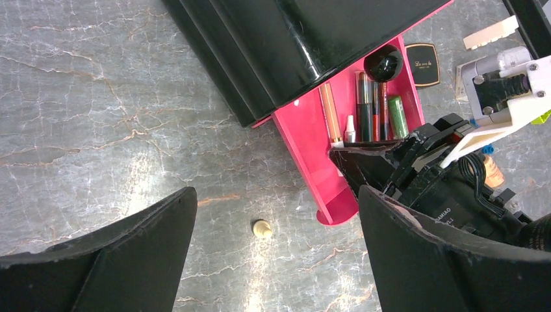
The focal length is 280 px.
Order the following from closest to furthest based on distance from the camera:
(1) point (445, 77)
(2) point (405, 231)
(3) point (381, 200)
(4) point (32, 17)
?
(2) point (405, 231)
(3) point (381, 200)
(4) point (32, 17)
(1) point (445, 77)

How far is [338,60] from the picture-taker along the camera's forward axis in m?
0.176

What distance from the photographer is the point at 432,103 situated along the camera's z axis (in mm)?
449

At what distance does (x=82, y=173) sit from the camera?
0.939 ft

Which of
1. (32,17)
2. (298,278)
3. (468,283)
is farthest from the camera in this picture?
(298,278)

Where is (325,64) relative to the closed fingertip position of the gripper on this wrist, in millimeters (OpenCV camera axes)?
(31, -76, 26)

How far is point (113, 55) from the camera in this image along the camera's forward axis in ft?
0.981

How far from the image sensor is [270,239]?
1.152ft

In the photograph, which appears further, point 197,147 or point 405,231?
point 197,147

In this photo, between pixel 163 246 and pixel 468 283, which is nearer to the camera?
pixel 468 283

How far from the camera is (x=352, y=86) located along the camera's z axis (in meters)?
0.320

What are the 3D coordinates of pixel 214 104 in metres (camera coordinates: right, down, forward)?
(-0.077, -0.062, 0.333)

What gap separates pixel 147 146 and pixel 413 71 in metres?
0.376

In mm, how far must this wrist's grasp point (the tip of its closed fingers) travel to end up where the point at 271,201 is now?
208

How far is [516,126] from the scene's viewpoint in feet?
0.528

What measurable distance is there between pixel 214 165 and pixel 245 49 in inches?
6.55

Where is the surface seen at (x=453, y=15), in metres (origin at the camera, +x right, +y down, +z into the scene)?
(0.293, -0.238, 0.470)

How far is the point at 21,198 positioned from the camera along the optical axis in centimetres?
26.9

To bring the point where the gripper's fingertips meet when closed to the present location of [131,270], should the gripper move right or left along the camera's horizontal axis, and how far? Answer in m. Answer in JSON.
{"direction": "left", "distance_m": 0.042}

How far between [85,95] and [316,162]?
0.253 meters

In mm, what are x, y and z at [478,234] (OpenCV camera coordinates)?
(133, 52, 186)

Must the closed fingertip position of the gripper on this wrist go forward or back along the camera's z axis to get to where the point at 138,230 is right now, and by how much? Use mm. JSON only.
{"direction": "back", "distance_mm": 61}

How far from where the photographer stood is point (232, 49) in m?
0.226

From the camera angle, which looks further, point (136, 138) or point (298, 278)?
point (298, 278)

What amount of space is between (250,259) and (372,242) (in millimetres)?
246

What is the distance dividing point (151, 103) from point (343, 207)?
9.54 inches

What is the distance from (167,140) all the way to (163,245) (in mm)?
231
